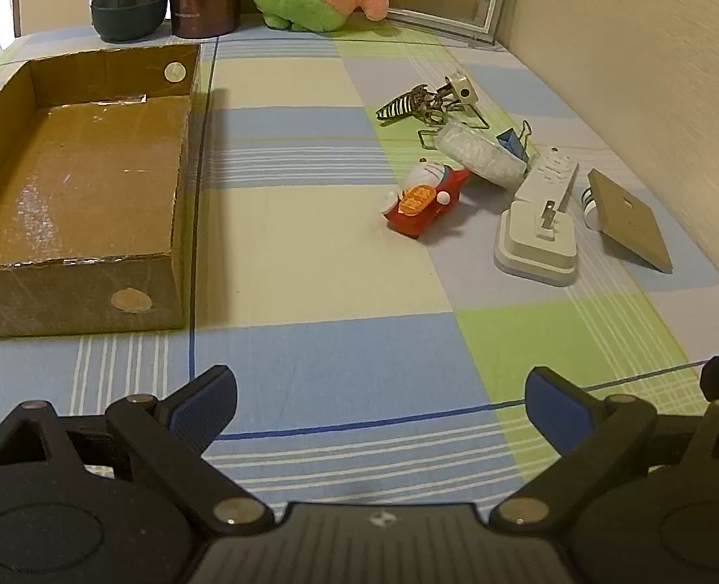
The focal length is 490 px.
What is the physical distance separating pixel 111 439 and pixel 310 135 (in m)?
0.41

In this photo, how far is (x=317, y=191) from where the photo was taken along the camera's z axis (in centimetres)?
39.8

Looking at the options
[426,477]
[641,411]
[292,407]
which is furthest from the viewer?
[292,407]

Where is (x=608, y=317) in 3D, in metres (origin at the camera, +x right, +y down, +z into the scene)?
(0.186, 0.022, 0.331)

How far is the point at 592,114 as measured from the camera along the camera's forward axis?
543 mm

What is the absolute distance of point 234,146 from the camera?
1.418 ft

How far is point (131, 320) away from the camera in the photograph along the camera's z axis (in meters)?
0.28

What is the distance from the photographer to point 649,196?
45.1cm

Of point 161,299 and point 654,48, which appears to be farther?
point 654,48

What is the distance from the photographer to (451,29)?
68.5 cm

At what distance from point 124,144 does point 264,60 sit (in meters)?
0.24

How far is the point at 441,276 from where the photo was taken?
34.6cm

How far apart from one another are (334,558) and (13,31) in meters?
1.82

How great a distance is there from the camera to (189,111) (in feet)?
1.18

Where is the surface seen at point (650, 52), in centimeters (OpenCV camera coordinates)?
(32.3, -26.1, 42.2)

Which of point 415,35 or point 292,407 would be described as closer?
point 292,407

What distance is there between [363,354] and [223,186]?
0.638 feet
